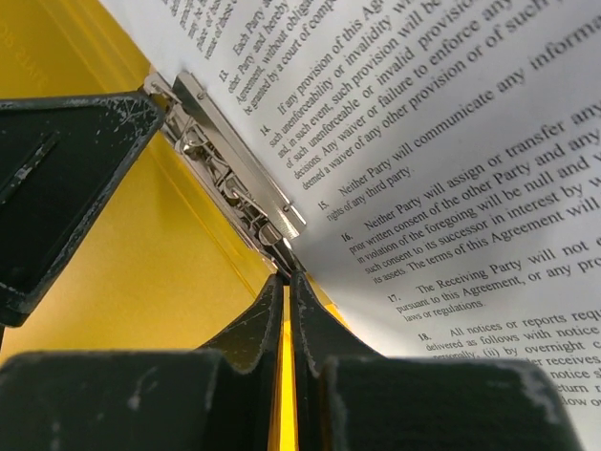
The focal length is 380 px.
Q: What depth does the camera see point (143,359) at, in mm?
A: 33
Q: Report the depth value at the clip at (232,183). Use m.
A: 0.142
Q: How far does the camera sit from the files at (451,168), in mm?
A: 93
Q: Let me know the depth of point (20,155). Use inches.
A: 4.5
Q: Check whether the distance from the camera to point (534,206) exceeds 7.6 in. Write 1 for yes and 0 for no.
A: 0
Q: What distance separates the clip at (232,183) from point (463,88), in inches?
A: 3.4
